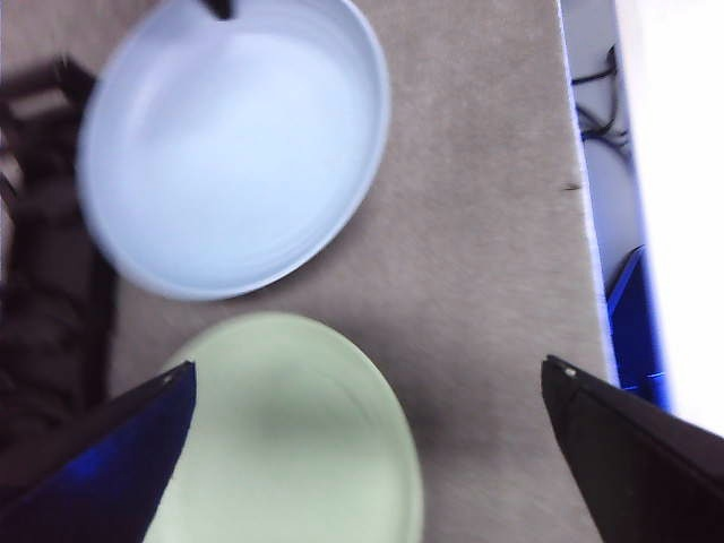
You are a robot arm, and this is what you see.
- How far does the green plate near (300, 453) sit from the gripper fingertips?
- Roughly 21.5 centimeters.
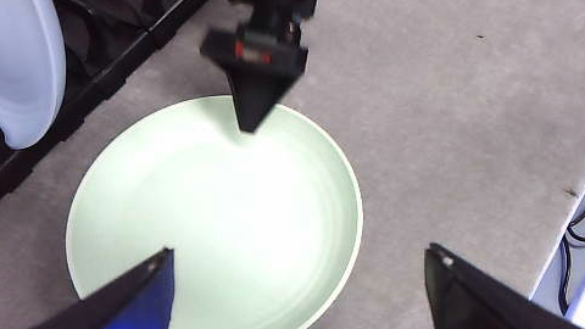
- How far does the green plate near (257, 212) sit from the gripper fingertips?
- Roughly 27.2 centimeters.
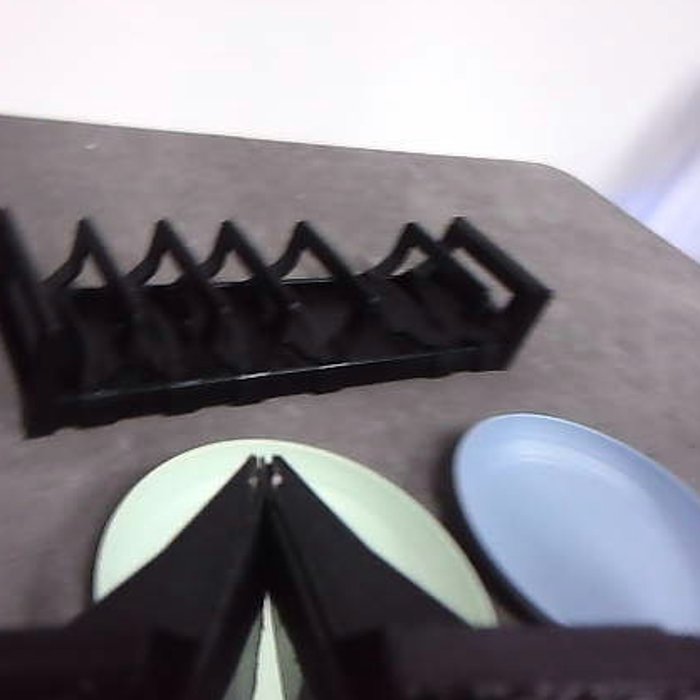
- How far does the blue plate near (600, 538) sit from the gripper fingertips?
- Roughly 44.3 centimeters.
